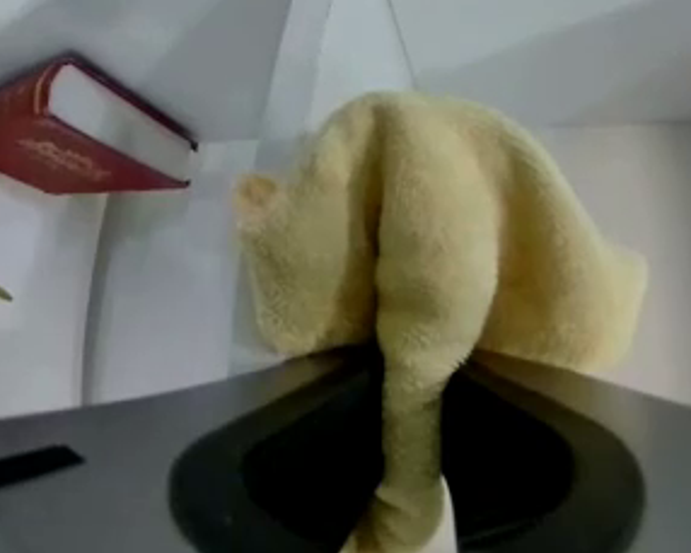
Question: Pixel (617, 467) is how far from the camera? Roughly is fine.
Answer: 46 mm.

Question: ok so pixel (378, 486) and the cloth @ (428, 247), which one is further away from the camera in this shot
Answer: Pixel (378, 486).

Question: Is pixel (317, 404) nearer than 60 mm to the camera or not? (Y/N)
Answer: N.

Question: Which is nearer in depth, pixel (559, 387) or pixel (293, 143)?
Answer: Pixel (559, 387).

Question: What depth would a depth sensor at the camera report for pixel (409, 37)? Roughly is fine.
Answer: 191 mm.

Question: Looking at this photo, what's the depth of pixel (221, 172)? Roughly is fine.
Answer: 437 mm.

